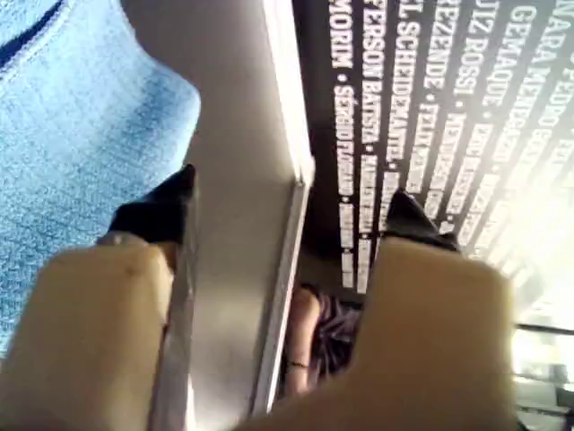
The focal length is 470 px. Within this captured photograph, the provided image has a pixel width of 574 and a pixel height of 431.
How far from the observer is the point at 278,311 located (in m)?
0.623

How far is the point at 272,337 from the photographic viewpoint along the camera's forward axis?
0.606 meters
